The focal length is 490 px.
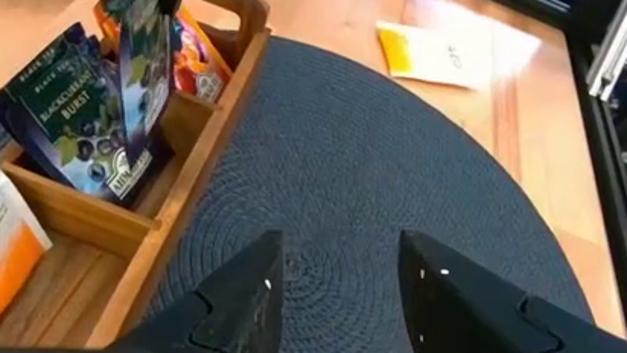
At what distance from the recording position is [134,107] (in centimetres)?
18.9

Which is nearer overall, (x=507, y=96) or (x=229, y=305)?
(x=229, y=305)

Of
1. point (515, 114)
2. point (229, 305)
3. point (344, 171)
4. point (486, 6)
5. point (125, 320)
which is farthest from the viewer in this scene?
point (486, 6)

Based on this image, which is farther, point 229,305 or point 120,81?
point 120,81

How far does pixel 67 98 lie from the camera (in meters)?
0.21

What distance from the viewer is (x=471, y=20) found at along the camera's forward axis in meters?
0.51

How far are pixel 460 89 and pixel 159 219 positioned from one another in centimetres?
30.7

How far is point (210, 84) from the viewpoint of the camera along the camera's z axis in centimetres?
27.5

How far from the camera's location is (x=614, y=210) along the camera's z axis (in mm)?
389

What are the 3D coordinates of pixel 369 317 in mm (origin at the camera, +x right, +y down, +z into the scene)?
(29, 74, 263)

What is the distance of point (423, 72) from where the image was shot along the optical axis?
419 mm

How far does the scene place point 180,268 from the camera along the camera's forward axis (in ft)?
0.80

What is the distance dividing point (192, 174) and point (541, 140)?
31.5 centimetres

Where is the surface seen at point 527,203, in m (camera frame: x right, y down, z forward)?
(0.151, 0.019, 0.359)

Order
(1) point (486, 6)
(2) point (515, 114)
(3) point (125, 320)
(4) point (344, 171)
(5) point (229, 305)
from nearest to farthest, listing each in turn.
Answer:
(5) point (229, 305) < (3) point (125, 320) < (4) point (344, 171) < (2) point (515, 114) < (1) point (486, 6)

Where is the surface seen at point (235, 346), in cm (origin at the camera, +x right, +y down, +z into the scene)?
(-1.0, 2.2, 6.4)

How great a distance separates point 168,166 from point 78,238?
61 mm

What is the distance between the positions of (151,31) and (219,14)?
0.21 m

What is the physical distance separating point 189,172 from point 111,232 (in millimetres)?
41

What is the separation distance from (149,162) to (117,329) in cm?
10.0

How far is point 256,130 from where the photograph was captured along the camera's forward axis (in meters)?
0.32

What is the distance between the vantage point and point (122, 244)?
211mm

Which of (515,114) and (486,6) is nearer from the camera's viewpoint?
(515,114)
